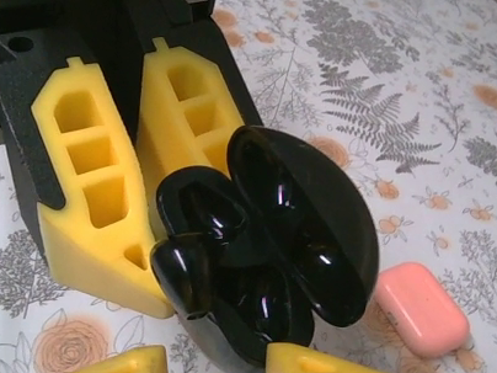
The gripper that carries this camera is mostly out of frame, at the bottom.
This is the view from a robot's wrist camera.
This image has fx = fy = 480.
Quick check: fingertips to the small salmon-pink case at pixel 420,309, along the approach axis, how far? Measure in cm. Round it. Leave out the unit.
16

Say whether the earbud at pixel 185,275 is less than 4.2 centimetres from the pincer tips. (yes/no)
yes

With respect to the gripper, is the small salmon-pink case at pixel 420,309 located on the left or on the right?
right

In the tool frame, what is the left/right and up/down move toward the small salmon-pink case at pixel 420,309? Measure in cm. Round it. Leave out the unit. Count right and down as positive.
[13, 12]

